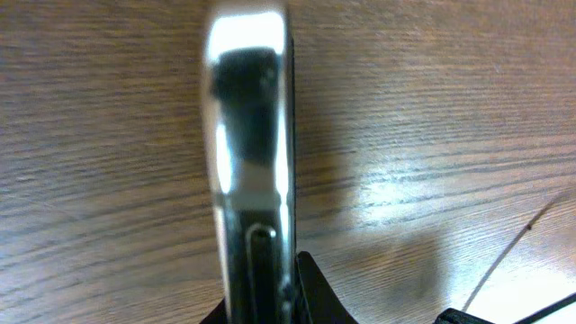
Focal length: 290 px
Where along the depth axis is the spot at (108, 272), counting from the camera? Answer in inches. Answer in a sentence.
In camera coordinates, the spot at (108, 272) has a depth of 3.7 inches.
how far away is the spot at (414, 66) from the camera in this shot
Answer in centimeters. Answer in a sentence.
The spot at (414, 66) appears at a camera distance of 11.3 centimeters.
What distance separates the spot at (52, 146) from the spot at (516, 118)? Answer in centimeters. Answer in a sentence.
The segment joining the spot at (52, 146) and the spot at (516, 118) has a length of 19.4 centimeters.
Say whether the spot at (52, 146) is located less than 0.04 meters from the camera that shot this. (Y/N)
N
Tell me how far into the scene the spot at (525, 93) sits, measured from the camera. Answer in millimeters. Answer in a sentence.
The z-distance from the camera to the spot at (525, 93) is 145 millimeters.
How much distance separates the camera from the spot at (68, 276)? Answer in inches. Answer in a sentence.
In this image, the depth of the spot at (68, 276) is roughly 3.5 inches.
